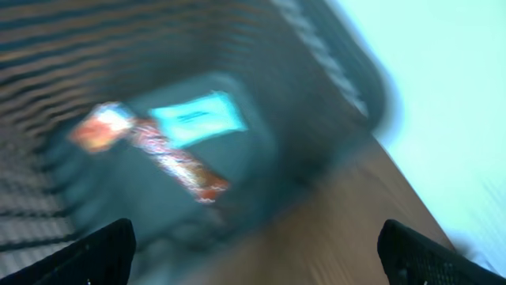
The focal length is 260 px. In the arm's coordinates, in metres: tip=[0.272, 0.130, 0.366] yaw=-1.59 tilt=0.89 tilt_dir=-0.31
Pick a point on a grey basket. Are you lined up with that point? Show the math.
Grey basket: pixel (93, 51)
Going straight down, the gripper lands at: (180, 243)
Offset right in the image: about -0.139 m
Offset up in the image: about 0.217 m
Image right, in the arm's axes = (cos(yaw), sin(yaw)) = (cos(-1.59), sin(-1.59)) = (-0.019, -1.000)
Image up, in the arm's axes = (-sin(yaw), cos(yaw)) = (1.000, -0.019)
Move = offset right * image right + offset up * image up = -0.139 * (-0.019, -1.000) + 0.217 * (1.000, -0.019) = (0.220, 0.135) m
Goal = tip + move = (0.272, 0.130) + (0.220, 0.135) = (0.492, 0.265) m
Distance to move = sqrt(0.220^2 + 0.135^2) = 0.258 m
Lined up (within 0.02 m)? 0.258 >= 0.02, so no
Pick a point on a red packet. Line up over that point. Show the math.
Red packet: pixel (204, 184)
Going straight down, the gripper lands at: (180, 243)
Offset right in the image: about 0.029 m
Offset up in the image: about 0.094 m
Image right, in the arm's axes = (cos(yaw), sin(yaw)) = (cos(-1.59), sin(-1.59)) = (-0.019, -1.000)
Image up, in the arm's axes = (-sin(yaw), cos(yaw)) = (1.000, -0.019)
Move = offset right * image right + offset up * image up = 0.029 * (-0.019, -1.000) + 0.094 * (1.000, -0.019) = (0.093, -0.031) m
Goal = tip + move = (0.272, 0.130) + (0.093, -0.031) = (0.365, 0.099) m
Distance to move = sqrt(0.093^2 + (-0.031)^2) = 0.098 m
Lined up before the move (within 0.02 m)? 0.098 >= 0.02, so no
